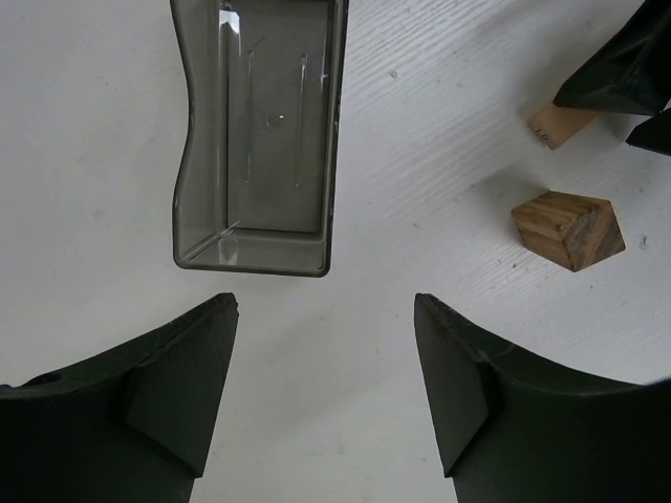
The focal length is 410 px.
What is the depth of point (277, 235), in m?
0.269
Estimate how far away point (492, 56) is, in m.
0.244
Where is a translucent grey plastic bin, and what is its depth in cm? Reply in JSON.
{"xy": [253, 209], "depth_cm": 26.5}
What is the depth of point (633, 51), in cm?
18.6
